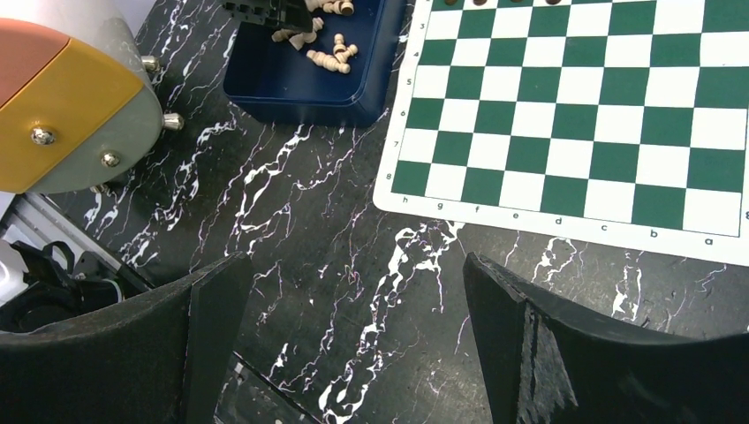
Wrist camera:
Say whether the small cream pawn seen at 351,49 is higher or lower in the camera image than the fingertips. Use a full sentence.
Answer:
In the camera image, the small cream pawn seen at 351,49 appears higher than the fingertips.
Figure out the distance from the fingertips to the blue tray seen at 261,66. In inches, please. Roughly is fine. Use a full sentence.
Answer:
Measured at the fingertips, my distance to the blue tray seen at 261,66 is 17 in.
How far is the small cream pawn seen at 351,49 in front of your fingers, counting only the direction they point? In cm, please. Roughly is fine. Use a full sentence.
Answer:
In the pointing direction, the distance still to close between the jaws and the small cream pawn seen at 351,49 is 36 cm.
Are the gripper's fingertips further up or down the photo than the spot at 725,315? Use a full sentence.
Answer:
In the photo, the gripper's fingertips appear further up.
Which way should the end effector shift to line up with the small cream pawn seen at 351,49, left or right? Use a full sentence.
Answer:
In this image, the small cream pawn seen at 351,49 sits on the gripper's left.
